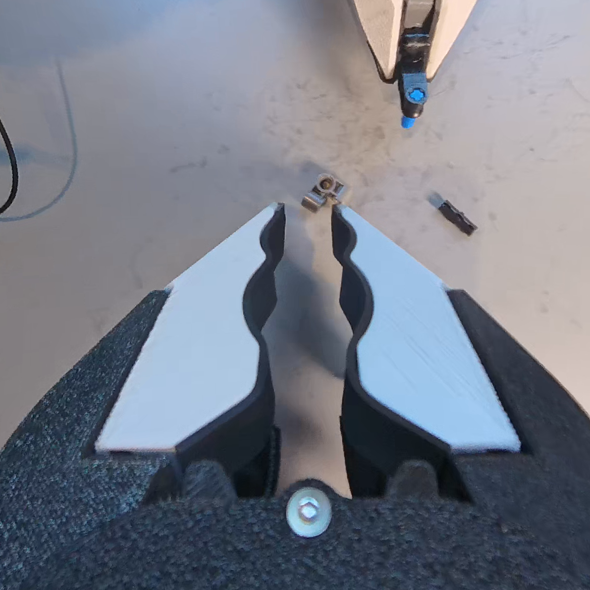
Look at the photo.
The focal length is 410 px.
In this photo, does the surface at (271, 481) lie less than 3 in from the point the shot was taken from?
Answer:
no
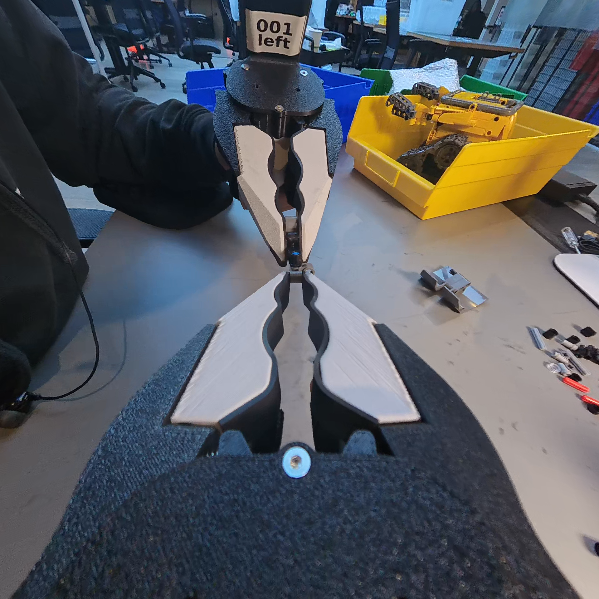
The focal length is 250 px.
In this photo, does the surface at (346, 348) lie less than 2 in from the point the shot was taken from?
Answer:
no
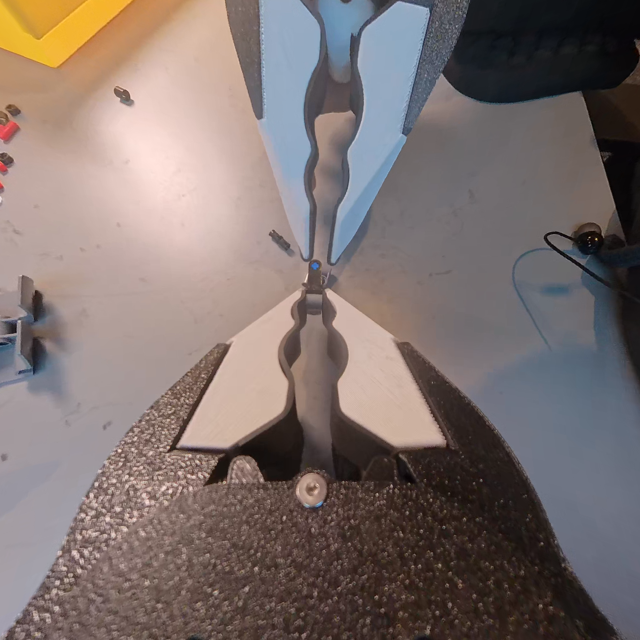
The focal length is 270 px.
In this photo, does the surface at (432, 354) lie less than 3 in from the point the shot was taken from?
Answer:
no
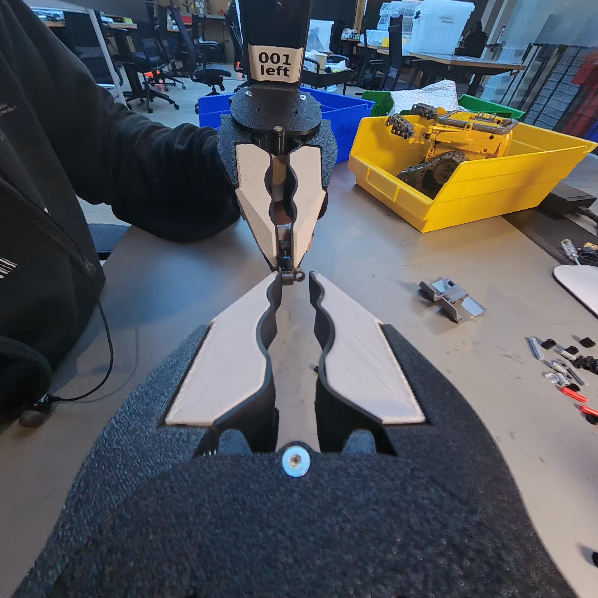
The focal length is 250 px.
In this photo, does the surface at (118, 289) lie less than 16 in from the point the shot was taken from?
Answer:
yes
